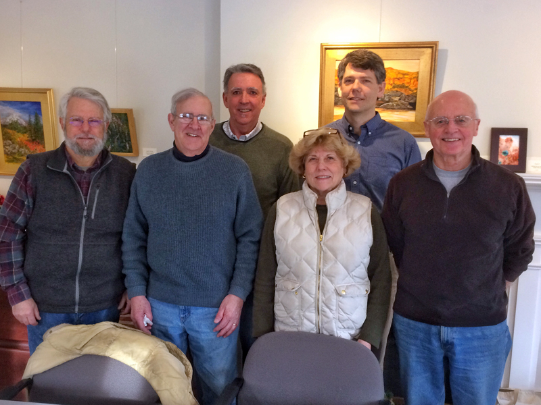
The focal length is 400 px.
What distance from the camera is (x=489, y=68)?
226 centimetres

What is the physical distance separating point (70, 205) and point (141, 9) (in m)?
2.01

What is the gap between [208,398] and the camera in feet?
5.62

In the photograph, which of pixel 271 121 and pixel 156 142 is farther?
pixel 156 142

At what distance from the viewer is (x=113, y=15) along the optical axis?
301 centimetres

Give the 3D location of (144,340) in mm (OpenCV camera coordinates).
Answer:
(-420, 460, 1319)

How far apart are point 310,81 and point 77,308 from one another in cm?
181

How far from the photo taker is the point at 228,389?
127 centimetres

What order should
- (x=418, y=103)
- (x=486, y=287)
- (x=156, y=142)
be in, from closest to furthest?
(x=486, y=287) < (x=418, y=103) < (x=156, y=142)

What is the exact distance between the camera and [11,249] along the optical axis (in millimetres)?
1614

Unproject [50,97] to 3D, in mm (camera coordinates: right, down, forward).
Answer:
(-1718, -821, 3094)

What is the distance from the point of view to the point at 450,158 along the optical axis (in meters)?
1.50

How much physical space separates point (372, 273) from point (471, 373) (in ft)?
1.68

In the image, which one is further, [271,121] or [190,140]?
[271,121]

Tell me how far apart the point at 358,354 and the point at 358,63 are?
137 centimetres

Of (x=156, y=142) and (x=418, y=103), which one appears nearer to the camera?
(x=418, y=103)

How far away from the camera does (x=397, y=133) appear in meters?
2.02

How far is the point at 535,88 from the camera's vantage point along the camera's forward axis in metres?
2.23

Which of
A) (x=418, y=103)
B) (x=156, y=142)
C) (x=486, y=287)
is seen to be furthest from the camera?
(x=156, y=142)

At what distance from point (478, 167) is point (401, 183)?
284mm

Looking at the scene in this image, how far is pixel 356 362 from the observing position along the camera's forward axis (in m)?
1.27

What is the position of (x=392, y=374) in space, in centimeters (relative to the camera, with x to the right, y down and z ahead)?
(68, 97, 222)

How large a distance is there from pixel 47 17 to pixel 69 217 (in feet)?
7.53
